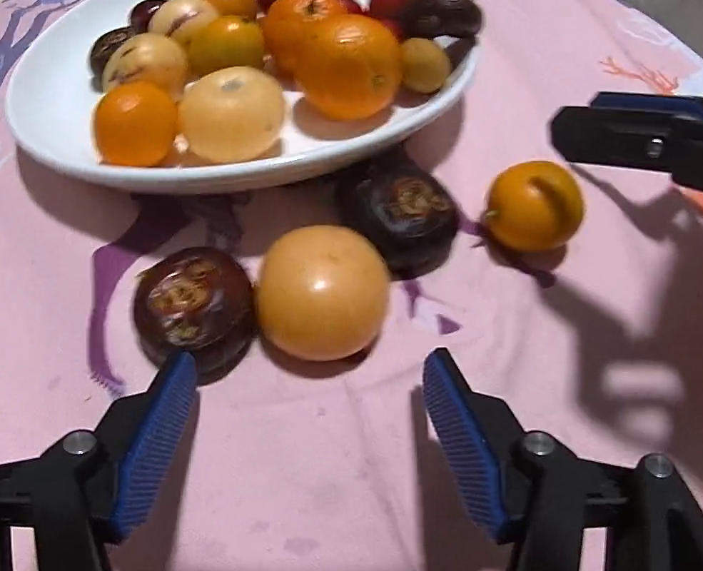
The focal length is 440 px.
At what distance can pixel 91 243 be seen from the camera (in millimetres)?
153

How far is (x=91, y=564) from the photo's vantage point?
0.046 metres

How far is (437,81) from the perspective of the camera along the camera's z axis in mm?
181

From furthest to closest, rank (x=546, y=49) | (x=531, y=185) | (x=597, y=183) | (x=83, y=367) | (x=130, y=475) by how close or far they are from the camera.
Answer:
(x=546, y=49)
(x=597, y=183)
(x=531, y=185)
(x=83, y=367)
(x=130, y=475)

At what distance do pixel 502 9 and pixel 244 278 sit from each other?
0.319m

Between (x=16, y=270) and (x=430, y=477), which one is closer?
(x=430, y=477)

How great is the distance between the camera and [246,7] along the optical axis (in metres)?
0.203

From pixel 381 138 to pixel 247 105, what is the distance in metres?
0.051

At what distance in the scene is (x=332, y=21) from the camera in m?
0.157

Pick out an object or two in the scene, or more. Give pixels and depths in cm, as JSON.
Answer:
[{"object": "white plate", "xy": [58, 135], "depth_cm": 16.2}]

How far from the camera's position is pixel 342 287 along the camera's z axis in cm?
12.6

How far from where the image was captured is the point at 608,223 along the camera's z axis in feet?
0.594

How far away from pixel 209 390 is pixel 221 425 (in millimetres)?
12

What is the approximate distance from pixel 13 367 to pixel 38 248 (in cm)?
5.4

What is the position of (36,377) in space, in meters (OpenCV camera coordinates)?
(-0.109, 0.035, 0.123)

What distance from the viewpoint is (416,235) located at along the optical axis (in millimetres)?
148

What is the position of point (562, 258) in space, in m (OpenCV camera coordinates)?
(0.089, -0.010, 0.170)
